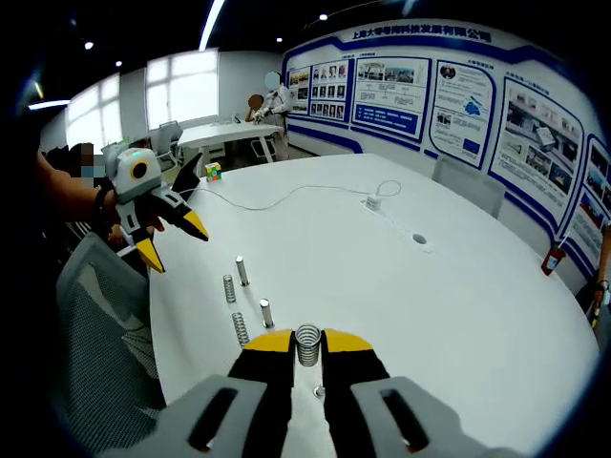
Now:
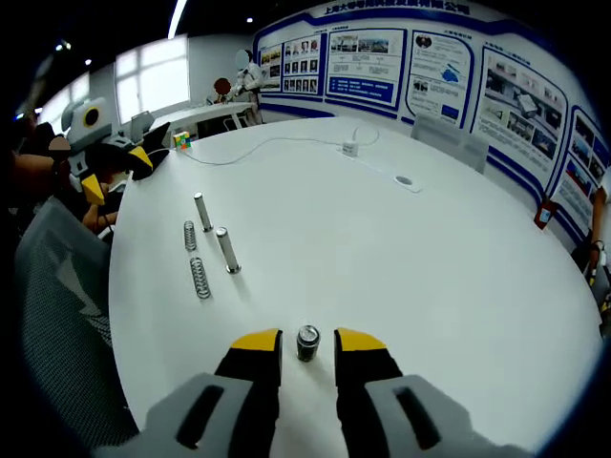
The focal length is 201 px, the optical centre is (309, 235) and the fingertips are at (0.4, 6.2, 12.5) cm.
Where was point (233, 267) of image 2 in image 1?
[269, 323]
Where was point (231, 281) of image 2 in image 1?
[266, 330]
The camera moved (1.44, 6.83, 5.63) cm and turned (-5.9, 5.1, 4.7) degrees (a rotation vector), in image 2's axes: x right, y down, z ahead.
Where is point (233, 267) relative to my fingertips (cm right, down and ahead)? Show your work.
In image 1: (269, 323)
Lens distortion: too large to triangulate
Depth by eye ≈ 21.2 cm
Right of the camera ≈ -8.5 cm
Down from the camera ≈ 3.6 cm
Offset = (right, down, depth) - fingertips = (-8.5, 3.6, 21.2) - (0.4, 6.2, 12.5) = (-8.9, -2.6, 8.7) cm
Between the fingers? no
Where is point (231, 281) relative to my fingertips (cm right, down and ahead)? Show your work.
In image 1: (266, 330)
Lens distortion: too large to triangulate
Depth by eye ≈ 20.7 cm
Right of the camera ≈ -8.6 cm
Down from the camera ≈ 5.0 cm
Offset = (right, down, depth) - fingertips = (-8.6, 5.0, 20.7) - (0.4, 6.2, 12.5) = (-9.0, -1.2, 8.2) cm
Between the fingers? no
